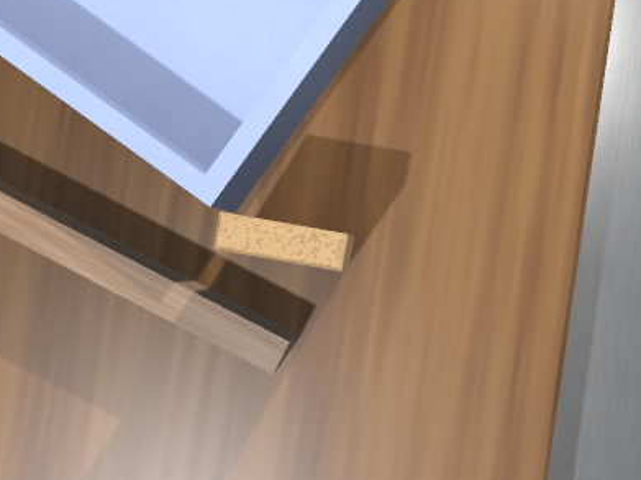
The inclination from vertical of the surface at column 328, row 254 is 90°.
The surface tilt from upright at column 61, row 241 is 90°.
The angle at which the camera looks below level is 87°.
